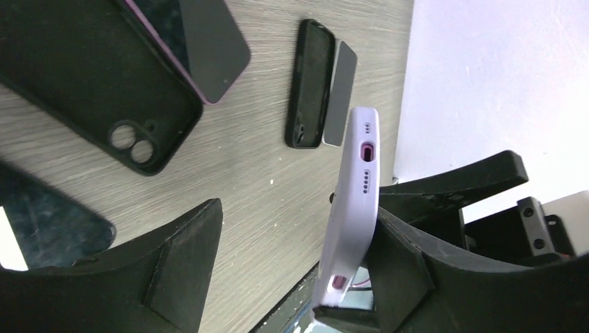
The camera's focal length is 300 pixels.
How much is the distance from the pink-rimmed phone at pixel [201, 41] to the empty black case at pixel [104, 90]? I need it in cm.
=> Roughly 8.2 centimetres
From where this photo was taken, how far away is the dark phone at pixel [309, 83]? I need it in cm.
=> Roughly 37.1 centimetres
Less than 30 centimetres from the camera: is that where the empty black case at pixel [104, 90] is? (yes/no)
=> Yes
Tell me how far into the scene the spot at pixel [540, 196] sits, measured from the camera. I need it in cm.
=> Roughly 67.9 centimetres
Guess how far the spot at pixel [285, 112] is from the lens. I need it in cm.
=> Roughly 35.3 centimetres
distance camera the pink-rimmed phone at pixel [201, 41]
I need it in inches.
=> Roughly 9.1 inches
